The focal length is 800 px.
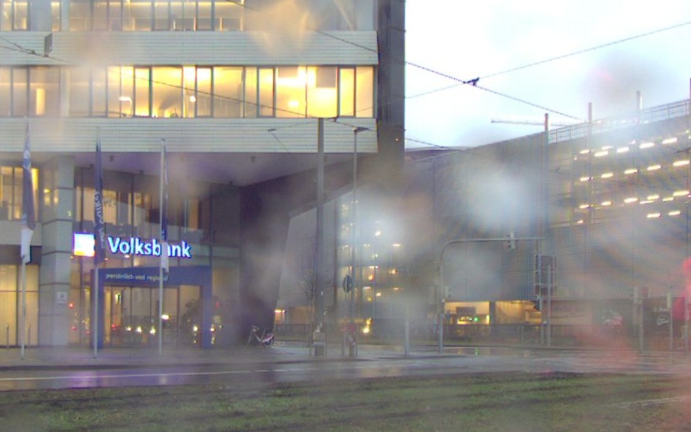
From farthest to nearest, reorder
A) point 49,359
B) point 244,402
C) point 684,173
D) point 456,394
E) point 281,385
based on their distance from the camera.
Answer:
point 684,173 → point 49,359 → point 281,385 → point 456,394 → point 244,402

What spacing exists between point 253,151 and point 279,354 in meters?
12.1

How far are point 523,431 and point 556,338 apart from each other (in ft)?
156

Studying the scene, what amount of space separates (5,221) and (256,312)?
13.7 metres

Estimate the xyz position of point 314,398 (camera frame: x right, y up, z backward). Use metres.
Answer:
(-0.53, -2.96, -13.53)

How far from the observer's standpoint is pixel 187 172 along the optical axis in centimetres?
4072

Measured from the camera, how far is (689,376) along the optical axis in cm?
2114

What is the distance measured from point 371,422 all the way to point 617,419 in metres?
3.51

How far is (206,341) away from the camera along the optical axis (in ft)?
125

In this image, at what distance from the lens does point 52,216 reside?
34.6 m

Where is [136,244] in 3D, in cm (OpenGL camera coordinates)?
(-1032, -125, -3878)

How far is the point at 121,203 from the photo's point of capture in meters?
43.0

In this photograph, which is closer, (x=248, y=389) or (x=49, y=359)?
(x=248, y=389)

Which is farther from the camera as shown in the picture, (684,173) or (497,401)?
(684,173)

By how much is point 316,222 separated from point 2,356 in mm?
14412

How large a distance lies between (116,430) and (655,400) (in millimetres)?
9732

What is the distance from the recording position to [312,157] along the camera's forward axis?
125 feet

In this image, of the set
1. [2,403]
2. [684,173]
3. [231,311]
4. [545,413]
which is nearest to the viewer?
[2,403]

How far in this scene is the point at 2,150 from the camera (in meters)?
34.4

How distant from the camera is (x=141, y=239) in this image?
38.9 meters

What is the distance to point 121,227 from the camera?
38.4 meters

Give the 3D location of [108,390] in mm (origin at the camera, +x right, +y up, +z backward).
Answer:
(-4373, -3083, -14253)
